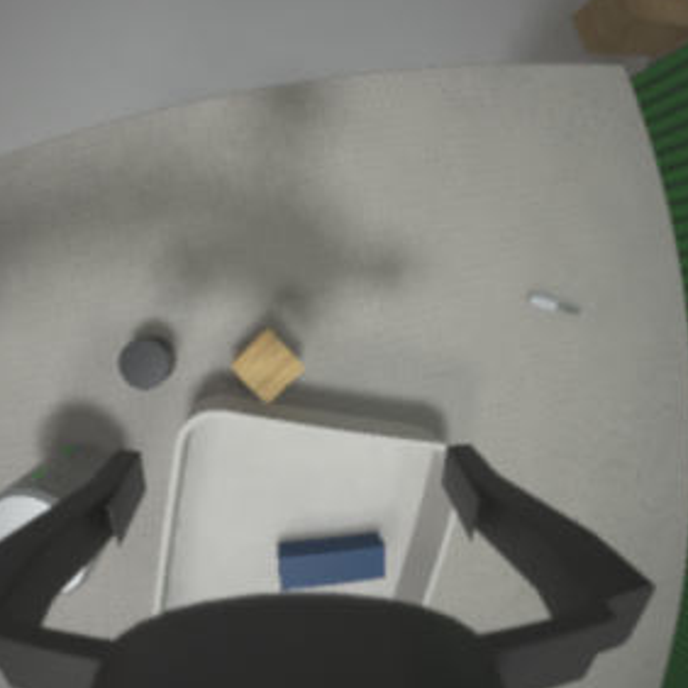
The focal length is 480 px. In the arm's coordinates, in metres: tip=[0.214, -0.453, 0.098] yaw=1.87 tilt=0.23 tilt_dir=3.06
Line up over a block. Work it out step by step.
Block: at (267, 367)
Where the gripper would land: (270, 391)
Gap right in the picture ~ -0.001 m
Gap up in the picture ~ 0.016 m
Picture right, in the arm's axes = (cos(yaw), sin(yaw)) = (cos(1.87), sin(1.87)) = (-0.295, 0.956)
Picture up, in the arm's axes = (-sin(yaw), cos(yaw)) = (-0.956, -0.295)
Move = gap right * picture right + gap up * picture up = -0.001 * (-0.295, 0.956) + 0.016 * (-0.956, -0.295) = (-0.015, -0.006) m
Goal = tip + move = (0.214, -0.453) + (-0.015, -0.006) = (0.199, -0.459) m
Length of the move = sqrt((-0.015)**2 + (-0.006)**2) = 0.016 m
Already lined up (within 0.02 m)? 0.016 < 0.02, so yes
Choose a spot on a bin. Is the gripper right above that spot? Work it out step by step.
Bin: at (298, 498)
Where the gripper would land: (270, 391)
Gap right in the picture ~ 0.021 m
Gap up in the picture ~ -0.091 m
Picture right, in the arm's axes = (cos(yaw), sin(yaw)) = (cos(1.87), sin(1.87)) = (-0.295, 0.956)
Picture up, in the arm's axes = (-sin(yaw), cos(yaw)) = (-0.956, -0.295)
Move = gap right * picture right + gap up * picture up = 0.021 * (-0.295, 0.956) + (-0.091) * (-0.956, -0.295) = (0.081, 0.047) m
Goal = tip + move = (0.214, -0.453) + (0.081, 0.047) = (0.295, -0.406) m
Length of the move = sqrt(0.081**2 + 0.047**2) = 0.094 m
Lined up (within 0.02 m)? 0.094 >= 0.02, so no
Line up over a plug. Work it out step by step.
Plug: at (552, 303)
Where the gripper would land: (270, 391)
Gap right in the picture ~ 0.235 m
Gap up in the picture ~ 0.054 m
Picture right, in the arm's axes = (cos(yaw), sin(yaw)) = (cos(1.87), sin(1.87)) = (-0.295, 0.956)
Picture up, in the arm's axes = (-sin(yaw), cos(yaw)) = (-0.956, -0.295)
Move = gap right * picture right + gap up * picture up = 0.235 * (-0.295, 0.956) + 0.054 * (-0.956, -0.295) = (-0.121, 0.209) m
Goal = tip + move = (0.214, -0.453) + (-0.121, 0.209) = (0.093, -0.244) m
Length of the move = sqrt((-0.121)**2 + 0.209**2) = 0.241 m
Already lined up (within 0.02 m)? 0.241 >= 0.02, so no
